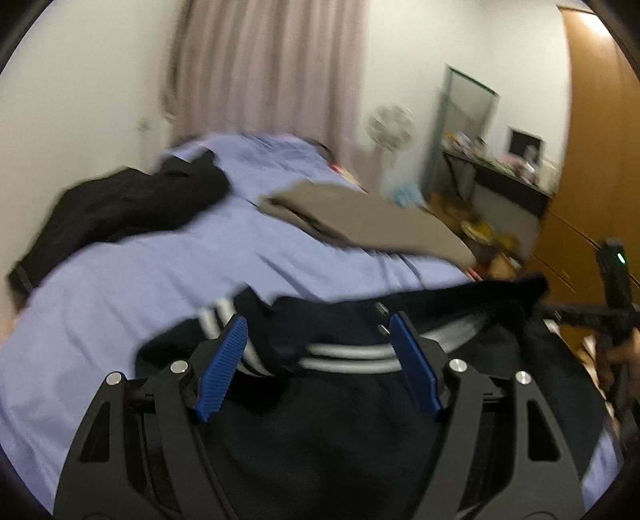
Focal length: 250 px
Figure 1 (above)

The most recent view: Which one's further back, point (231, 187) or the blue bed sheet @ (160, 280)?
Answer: point (231, 187)
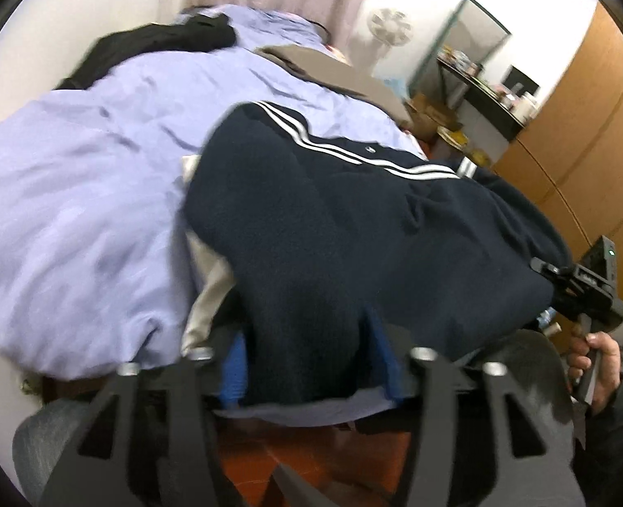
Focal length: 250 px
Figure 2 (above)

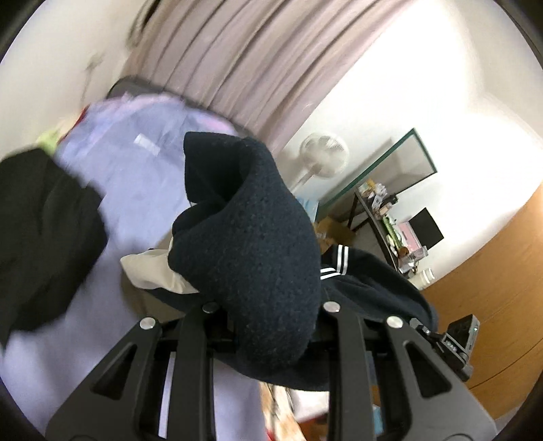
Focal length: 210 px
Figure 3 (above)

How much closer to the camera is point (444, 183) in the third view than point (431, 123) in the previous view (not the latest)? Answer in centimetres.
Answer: 26.9
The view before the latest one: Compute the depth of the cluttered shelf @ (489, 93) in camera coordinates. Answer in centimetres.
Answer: 110.2
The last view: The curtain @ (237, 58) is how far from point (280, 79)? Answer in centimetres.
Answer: 28.9
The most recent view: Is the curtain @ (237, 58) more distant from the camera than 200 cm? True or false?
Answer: false
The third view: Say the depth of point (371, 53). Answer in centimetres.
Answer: 89.4
